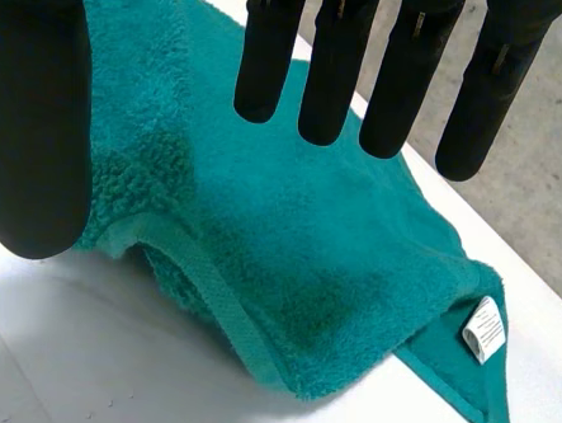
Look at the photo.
1. Please give distance of the point at 398,377 from the small white label at 485,329. Reply in plain English.
A straight line from the point at 398,377 to the small white label at 485,329 would be 9.1 centimeters long.
